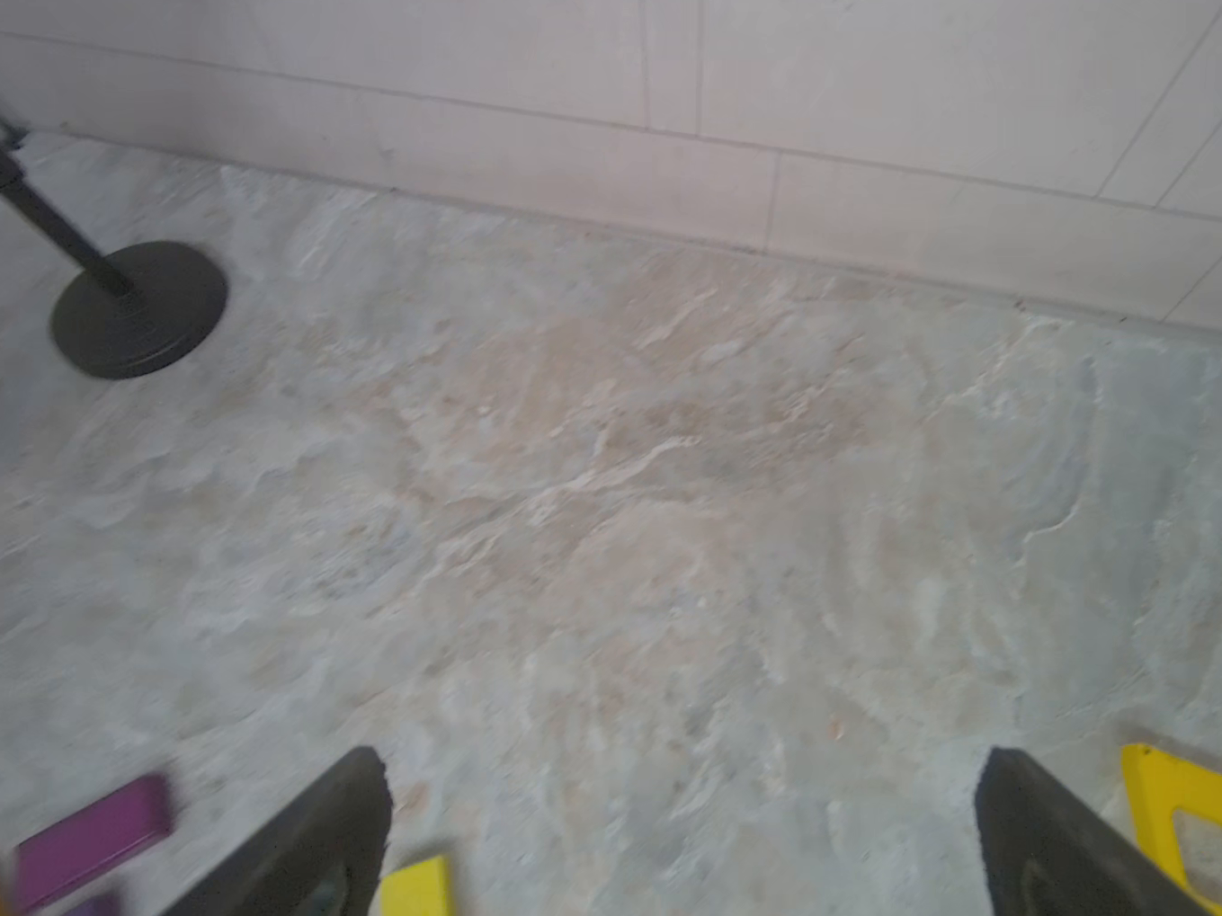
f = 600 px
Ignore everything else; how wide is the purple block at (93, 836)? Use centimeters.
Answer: 3.3 centimeters
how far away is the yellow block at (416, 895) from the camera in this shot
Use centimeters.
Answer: 28.1 centimeters
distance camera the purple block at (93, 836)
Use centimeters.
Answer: 29.3 centimeters
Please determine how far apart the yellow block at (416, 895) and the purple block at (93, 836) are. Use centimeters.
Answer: 16.4 centimeters
